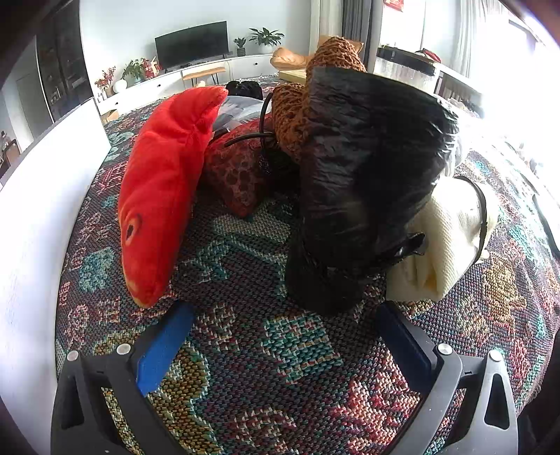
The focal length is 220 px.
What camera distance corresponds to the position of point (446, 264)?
84 millimetres

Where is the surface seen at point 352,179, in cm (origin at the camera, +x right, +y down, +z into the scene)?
(1.7, -1.5, 5.0)

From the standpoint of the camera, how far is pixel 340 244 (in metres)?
0.064

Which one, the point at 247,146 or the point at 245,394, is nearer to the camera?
the point at 245,394

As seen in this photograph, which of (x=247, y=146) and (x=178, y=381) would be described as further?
(x=247, y=146)

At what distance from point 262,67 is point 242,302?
2824 mm

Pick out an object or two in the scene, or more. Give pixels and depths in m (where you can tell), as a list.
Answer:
- white board (38, 217)
- cream cloth roll (451, 238): 0.084 m
- red plush fish (164, 185): 0.091 m
- dark red patterned pouch (238, 174): 0.133 m

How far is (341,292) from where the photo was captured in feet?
0.295

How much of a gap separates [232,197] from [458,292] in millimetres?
170

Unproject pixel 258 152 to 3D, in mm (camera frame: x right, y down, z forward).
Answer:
(-16, -58, 132)

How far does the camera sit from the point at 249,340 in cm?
10.0

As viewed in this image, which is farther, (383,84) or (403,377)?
(403,377)

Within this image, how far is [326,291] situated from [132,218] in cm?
9.5

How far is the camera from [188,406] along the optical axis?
0.076 metres

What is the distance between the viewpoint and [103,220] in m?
0.149

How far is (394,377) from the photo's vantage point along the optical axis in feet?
0.277

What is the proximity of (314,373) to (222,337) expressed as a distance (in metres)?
0.049

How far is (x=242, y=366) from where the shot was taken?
3.61 inches
